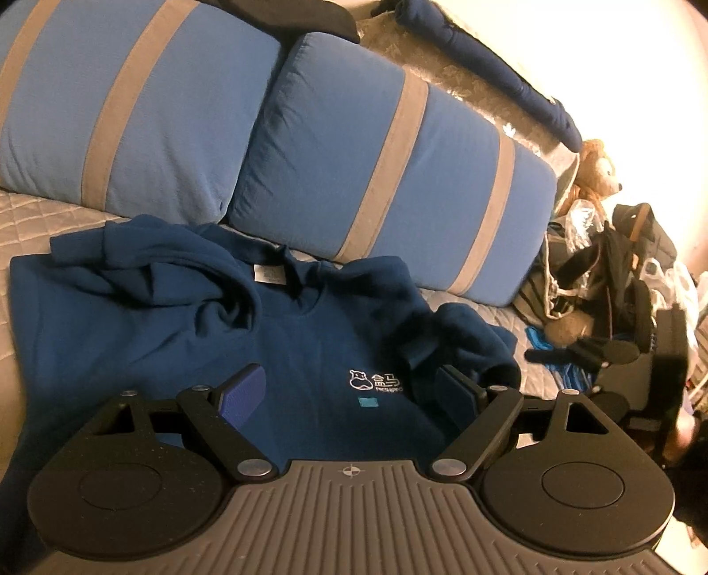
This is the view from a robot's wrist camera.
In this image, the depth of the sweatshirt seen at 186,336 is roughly 23.8 centimeters.
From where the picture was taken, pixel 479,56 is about 42.9 centimeters away.
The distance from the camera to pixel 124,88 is 26.1 centimeters.
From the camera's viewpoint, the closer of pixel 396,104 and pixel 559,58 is pixel 396,104.
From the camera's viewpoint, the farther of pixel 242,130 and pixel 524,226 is pixel 524,226.
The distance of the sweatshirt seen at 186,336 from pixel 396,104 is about 40.0 centimeters.
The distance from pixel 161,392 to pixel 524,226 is 62.1 centimeters.
